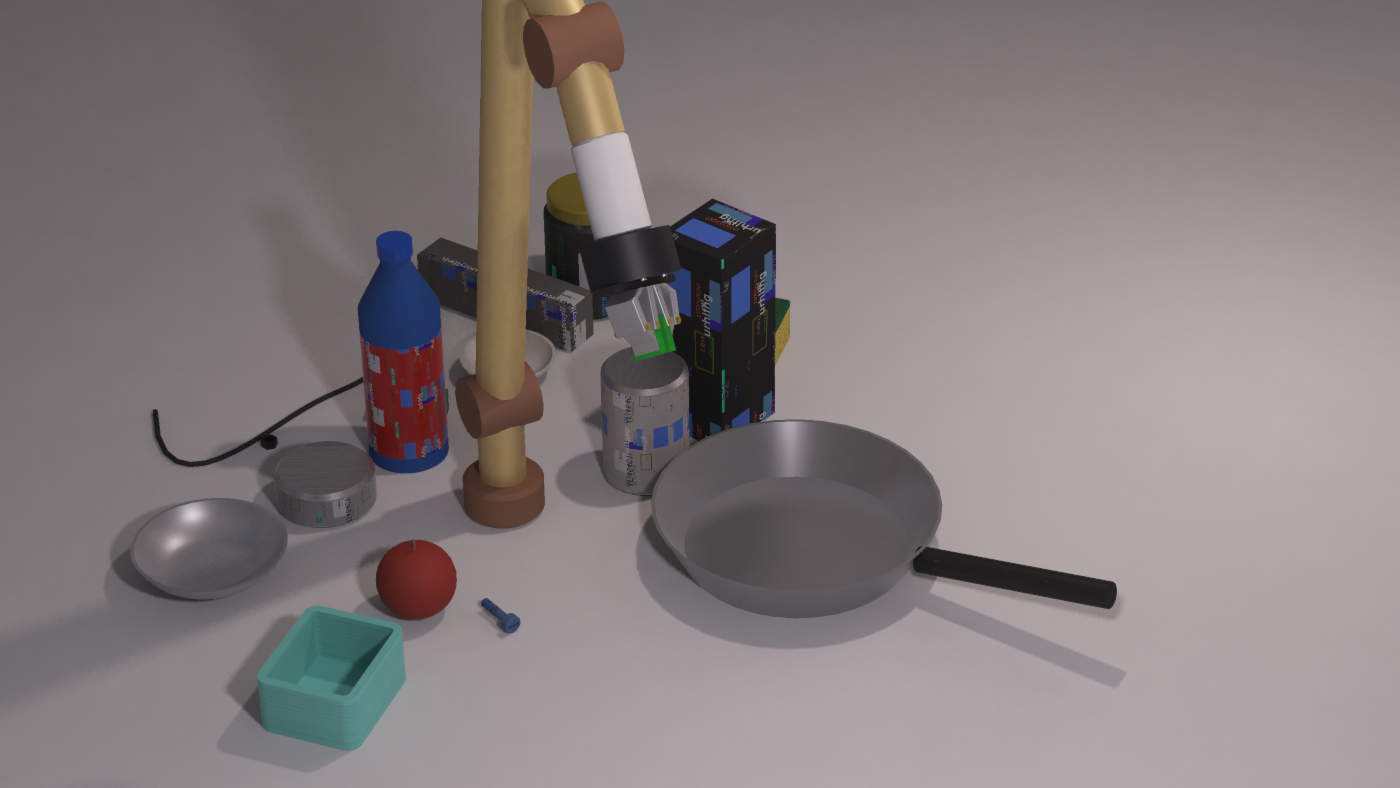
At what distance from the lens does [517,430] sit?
8.758 ft

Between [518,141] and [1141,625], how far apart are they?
0.635 m

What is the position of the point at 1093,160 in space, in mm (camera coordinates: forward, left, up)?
(3199, -390, 232)

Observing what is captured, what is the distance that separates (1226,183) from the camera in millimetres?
3160

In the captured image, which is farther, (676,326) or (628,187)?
(676,326)

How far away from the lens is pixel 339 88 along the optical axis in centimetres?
333.0

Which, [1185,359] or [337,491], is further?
[1185,359]

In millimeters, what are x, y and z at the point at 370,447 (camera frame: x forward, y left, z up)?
(2781, 284, -46)

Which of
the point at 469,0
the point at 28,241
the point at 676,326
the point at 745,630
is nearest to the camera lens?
the point at 745,630

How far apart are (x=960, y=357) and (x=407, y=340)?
527 mm

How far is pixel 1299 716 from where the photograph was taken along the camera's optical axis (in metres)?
2.499

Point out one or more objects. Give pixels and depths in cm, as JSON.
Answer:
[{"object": "can", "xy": [325, 484], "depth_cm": 270.0}, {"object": "bowl", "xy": [209, 547], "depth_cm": 268.0}]

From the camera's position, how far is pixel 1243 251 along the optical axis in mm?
3057

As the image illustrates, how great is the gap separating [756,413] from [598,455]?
0.144 metres

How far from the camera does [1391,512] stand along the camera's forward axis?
271.5 cm

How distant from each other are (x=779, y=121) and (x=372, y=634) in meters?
0.935

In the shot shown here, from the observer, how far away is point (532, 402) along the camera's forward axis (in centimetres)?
265.3

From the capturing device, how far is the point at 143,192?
3.161 m
